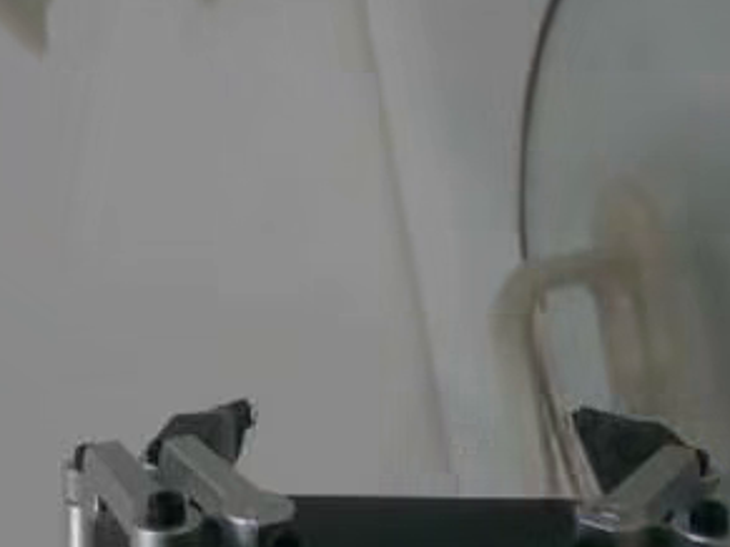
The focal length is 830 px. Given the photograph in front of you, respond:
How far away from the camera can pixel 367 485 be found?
615 millimetres

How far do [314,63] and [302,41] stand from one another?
1.8 centimetres

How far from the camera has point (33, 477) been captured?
0.584 metres

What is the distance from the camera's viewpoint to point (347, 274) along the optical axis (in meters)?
0.602

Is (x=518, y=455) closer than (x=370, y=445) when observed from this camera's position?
Yes

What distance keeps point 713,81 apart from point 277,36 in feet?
1.342

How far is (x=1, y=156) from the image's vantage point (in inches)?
22.13

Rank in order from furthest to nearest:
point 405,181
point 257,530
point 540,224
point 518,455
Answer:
point 405,181 > point 518,455 > point 540,224 > point 257,530

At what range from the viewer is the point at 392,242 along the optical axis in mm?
603

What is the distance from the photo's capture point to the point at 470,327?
1.632 feet

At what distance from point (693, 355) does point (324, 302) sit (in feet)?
1.183

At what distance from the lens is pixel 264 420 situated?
1.976 feet

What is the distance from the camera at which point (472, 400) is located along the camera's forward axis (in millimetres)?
533

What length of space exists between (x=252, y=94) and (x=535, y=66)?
0.298 metres

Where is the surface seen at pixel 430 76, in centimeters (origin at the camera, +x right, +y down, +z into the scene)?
(3.7, -11.2, 46.1)

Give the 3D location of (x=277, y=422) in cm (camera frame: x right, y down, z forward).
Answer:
(-6.3, 10.6, 60.3)

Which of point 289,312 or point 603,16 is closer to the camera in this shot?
point 603,16

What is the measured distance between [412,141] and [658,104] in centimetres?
28.4

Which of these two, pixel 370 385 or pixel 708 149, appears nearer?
pixel 708 149

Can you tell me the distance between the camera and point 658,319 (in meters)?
0.284

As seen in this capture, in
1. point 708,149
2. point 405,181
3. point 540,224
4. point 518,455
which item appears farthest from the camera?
point 405,181

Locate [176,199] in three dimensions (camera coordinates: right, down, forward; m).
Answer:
(-0.132, -0.053, 0.582)

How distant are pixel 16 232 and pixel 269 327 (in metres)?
0.186
